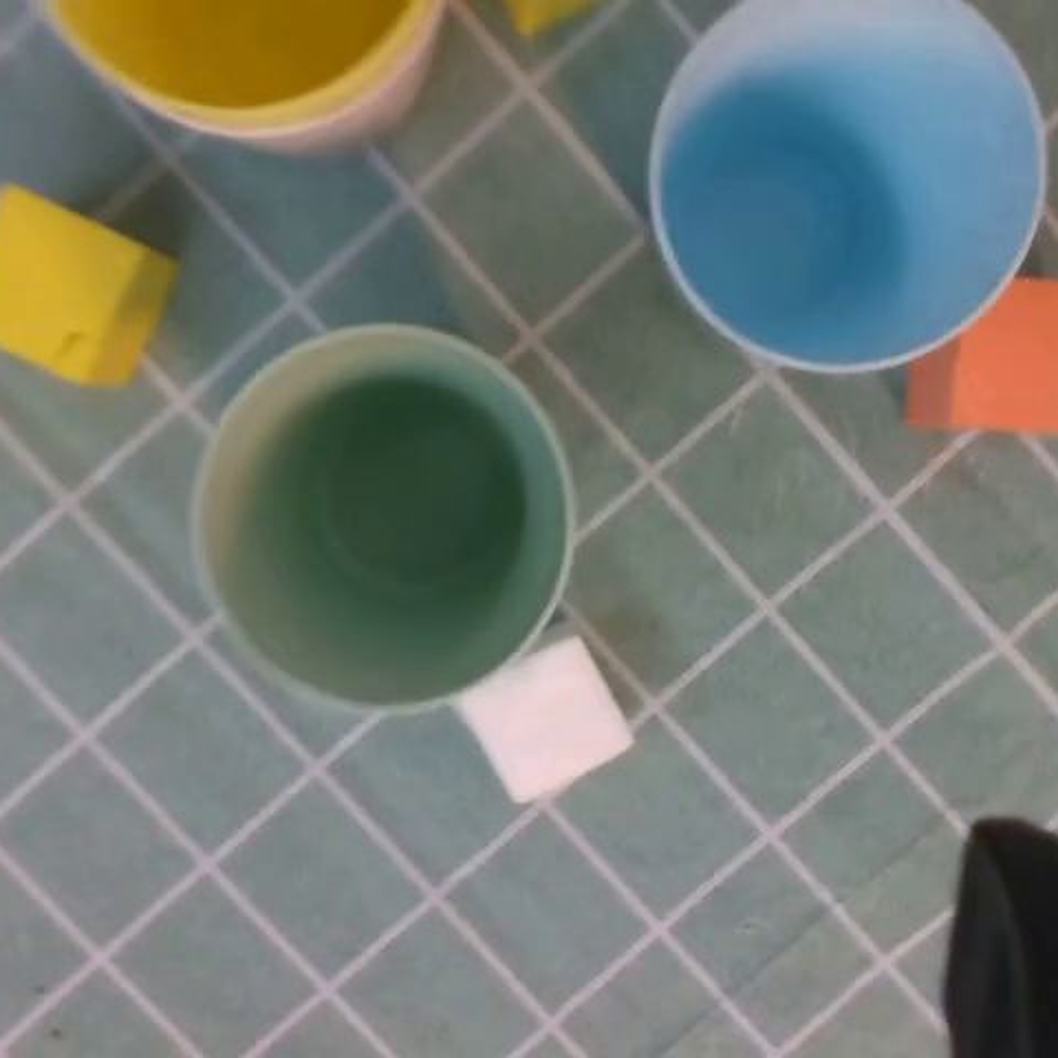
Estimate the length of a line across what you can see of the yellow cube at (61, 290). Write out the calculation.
Physical span: about 3.8 cm
Edge pixels: (29, 359), (94, 224)
Apparent span = sqrt((94 - 29)^2 + (359 - 224)^2) = 150 px
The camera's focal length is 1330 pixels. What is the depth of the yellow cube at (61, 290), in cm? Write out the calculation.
Depth = focal length * physical span / apparent span = 1330 * 3.8 / 150 = 33.7 cm
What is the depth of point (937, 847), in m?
0.40
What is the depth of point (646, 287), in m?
0.37
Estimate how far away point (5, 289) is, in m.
0.34
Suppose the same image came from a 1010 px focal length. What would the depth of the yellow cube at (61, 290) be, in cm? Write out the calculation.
Depth = focal length * physical span / apparent span = 1010 * 3.8 / 150 = 25.6 cm
